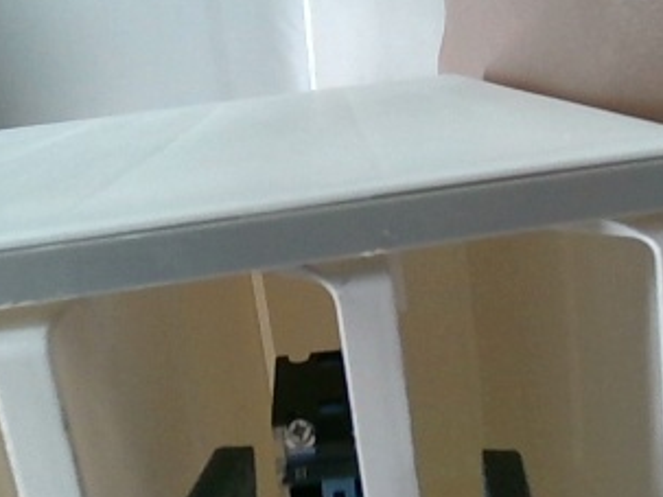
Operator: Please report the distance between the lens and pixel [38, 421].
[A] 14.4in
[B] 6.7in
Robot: B
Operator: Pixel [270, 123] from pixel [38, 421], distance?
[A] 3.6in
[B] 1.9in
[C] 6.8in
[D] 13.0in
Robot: C
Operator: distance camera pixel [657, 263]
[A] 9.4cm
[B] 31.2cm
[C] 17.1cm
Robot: C
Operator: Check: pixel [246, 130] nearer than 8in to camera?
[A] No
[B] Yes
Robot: A
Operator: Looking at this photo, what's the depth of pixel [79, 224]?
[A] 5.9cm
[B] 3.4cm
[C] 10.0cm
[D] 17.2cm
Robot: D
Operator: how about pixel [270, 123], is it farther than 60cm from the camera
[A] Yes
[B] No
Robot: B
